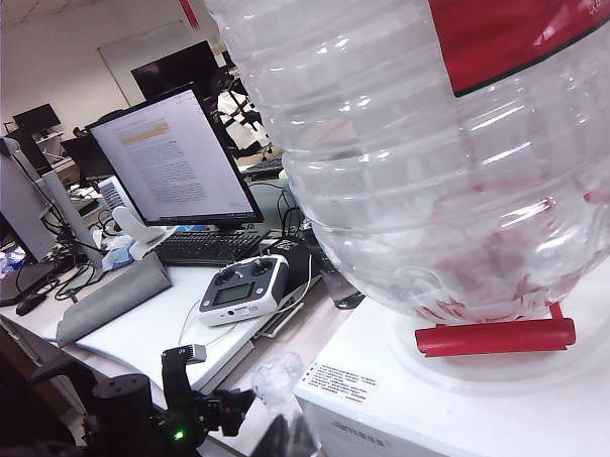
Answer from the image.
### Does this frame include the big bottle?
Yep

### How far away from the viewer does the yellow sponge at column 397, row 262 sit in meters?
Not found

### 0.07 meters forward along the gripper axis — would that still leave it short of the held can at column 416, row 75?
No held can in view

